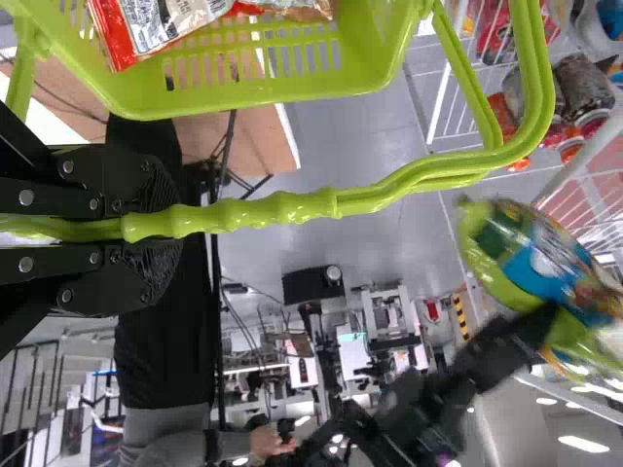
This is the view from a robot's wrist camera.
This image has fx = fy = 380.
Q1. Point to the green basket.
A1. [233, 96]

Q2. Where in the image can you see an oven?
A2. oven not visible

